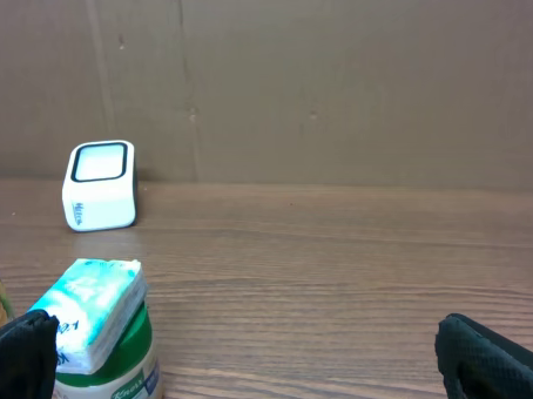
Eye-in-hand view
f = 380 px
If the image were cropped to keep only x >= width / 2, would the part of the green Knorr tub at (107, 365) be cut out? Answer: yes
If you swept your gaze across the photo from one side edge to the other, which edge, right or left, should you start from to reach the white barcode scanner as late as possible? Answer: right
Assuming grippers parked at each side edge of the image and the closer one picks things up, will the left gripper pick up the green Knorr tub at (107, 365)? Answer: yes
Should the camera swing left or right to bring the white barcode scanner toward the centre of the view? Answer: left
